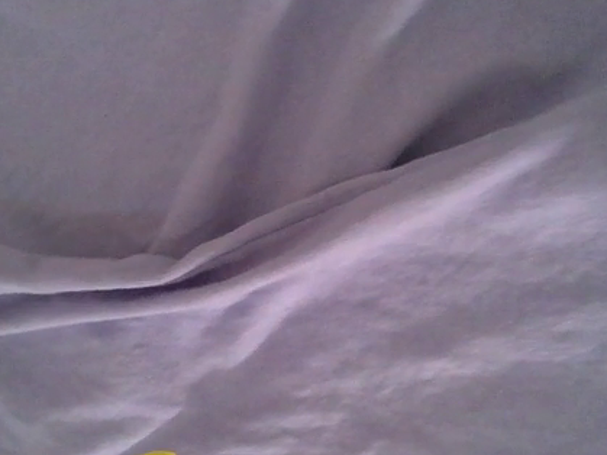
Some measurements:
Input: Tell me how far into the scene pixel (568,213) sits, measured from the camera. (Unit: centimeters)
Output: Approx. 15.3 cm.
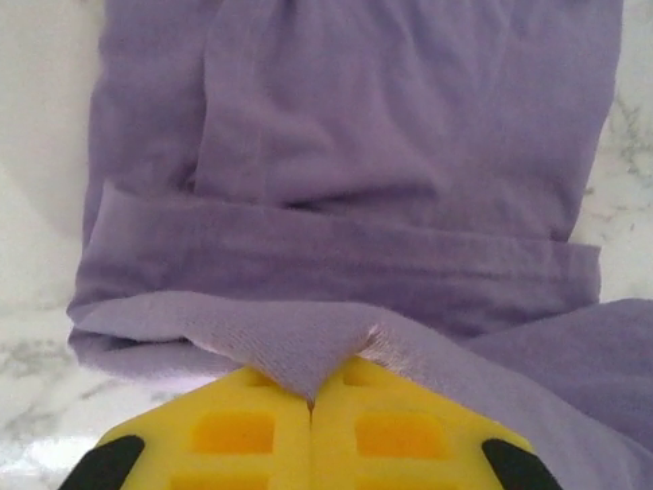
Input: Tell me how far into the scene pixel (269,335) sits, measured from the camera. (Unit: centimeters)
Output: Approx. 8.9 cm.
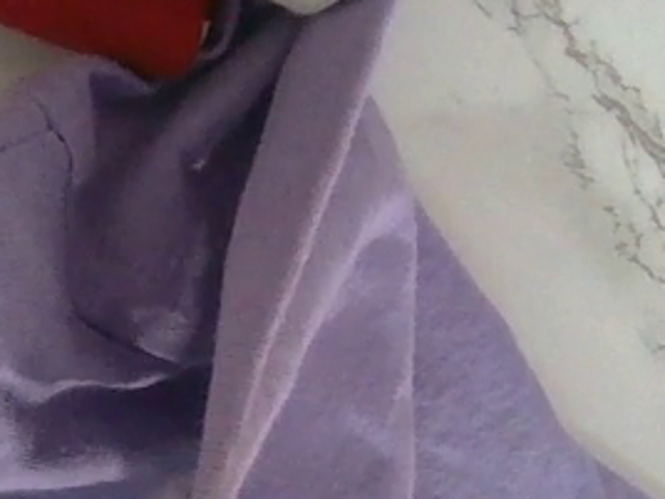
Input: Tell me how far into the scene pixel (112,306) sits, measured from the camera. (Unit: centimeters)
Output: Approx. 15.3 cm.
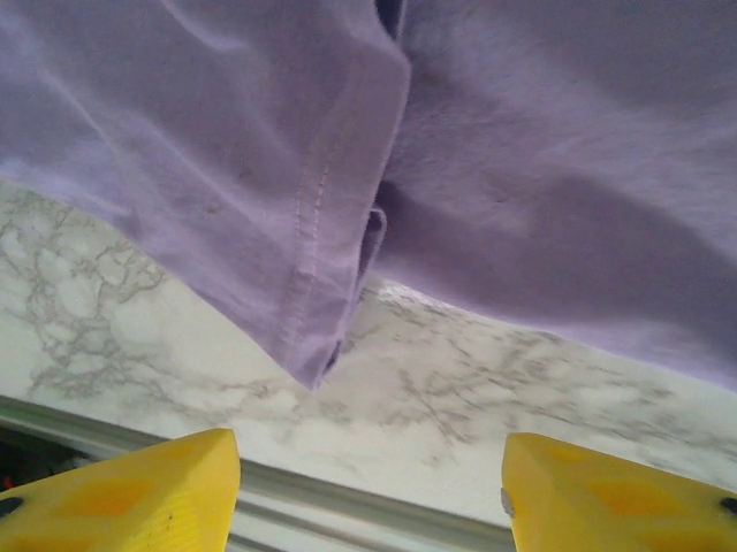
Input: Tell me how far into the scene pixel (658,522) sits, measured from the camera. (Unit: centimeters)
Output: Approx. 5.9 cm.
